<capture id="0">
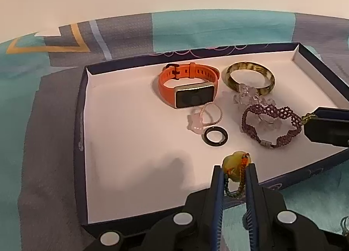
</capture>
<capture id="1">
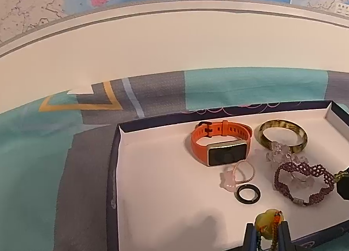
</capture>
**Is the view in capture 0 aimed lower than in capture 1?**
yes

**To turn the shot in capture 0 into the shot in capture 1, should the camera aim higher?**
yes

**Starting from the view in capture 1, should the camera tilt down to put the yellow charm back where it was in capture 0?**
yes

